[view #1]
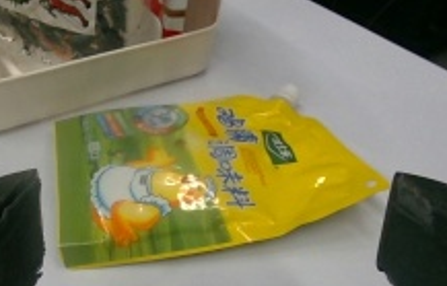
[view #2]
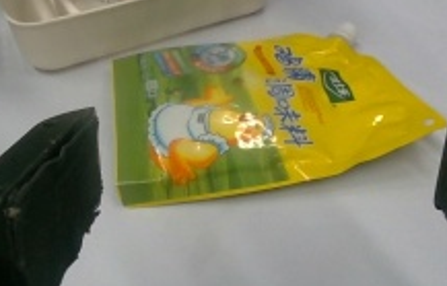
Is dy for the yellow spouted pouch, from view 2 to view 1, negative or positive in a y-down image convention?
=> positive
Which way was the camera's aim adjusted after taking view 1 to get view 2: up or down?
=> down
